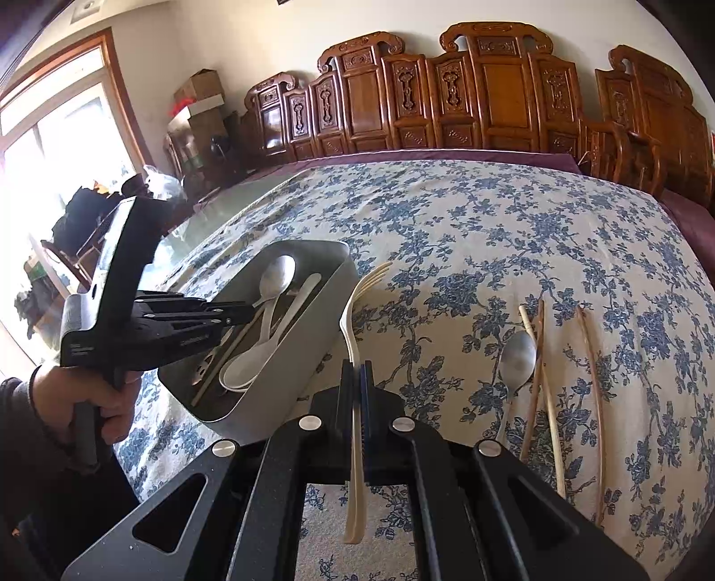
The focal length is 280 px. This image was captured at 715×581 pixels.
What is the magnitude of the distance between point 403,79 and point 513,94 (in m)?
0.519

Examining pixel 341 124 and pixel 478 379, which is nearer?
pixel 478 379

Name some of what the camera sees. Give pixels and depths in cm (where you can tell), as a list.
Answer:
- tray (322, 312): 22.7 cm
- blue floral tablecloth (492, 223): 33.3 cm
- cream plastic fork (346, 321)

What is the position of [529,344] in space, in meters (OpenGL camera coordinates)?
(0.134, -0.033, -0.181)

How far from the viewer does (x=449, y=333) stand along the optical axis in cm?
22.6

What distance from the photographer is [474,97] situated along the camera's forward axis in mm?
871

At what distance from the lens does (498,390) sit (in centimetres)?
17.5

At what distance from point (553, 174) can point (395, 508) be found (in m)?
0.630

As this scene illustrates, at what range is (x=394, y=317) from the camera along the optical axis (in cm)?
25.6

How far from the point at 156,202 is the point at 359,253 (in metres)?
0.258

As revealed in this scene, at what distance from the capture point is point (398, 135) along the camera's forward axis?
3.811 feet

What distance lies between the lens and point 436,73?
88.7 centimetres

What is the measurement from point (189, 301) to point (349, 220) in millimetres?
281

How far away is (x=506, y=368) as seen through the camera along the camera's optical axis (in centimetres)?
18.3

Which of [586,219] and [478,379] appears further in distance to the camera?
[586,219]

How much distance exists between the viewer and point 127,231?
0.362ft

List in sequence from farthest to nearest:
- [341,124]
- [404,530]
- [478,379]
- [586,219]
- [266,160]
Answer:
[266,160] → [341,124] → [586,219] → [478,379] → [404,530]

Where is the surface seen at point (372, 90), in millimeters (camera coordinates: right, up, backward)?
(81, 1064, -1090)
